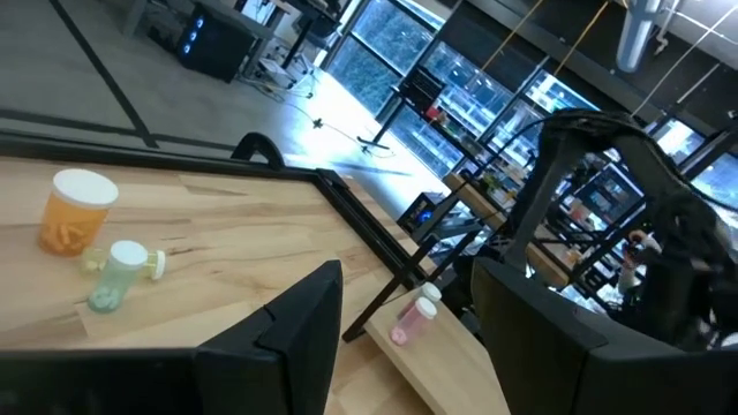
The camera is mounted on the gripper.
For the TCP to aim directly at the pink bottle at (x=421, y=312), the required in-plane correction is 0.04 m right and 0.20 m down.
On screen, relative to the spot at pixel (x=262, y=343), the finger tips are higher.
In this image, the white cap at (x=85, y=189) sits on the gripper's left.
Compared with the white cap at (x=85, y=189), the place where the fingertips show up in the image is lower.
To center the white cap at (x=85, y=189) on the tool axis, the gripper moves 0.25 m left and 0.03 m down.
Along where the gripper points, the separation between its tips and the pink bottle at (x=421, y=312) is 0.27 m.
